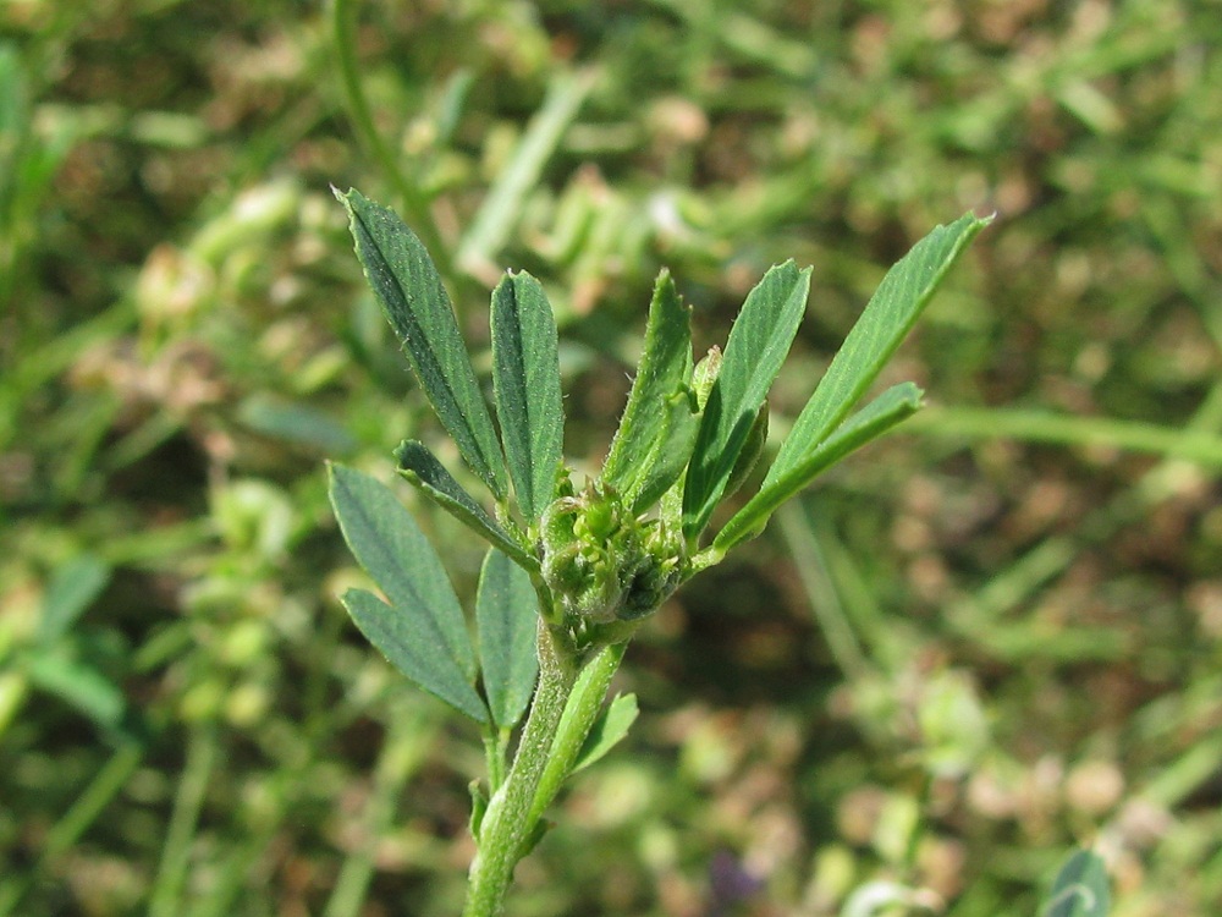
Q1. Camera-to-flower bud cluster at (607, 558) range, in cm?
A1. 9.4

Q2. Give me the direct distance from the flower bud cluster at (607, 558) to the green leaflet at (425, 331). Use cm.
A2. 1.5

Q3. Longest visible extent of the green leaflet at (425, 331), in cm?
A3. 1.6

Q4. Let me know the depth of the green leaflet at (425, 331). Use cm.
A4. 9.9

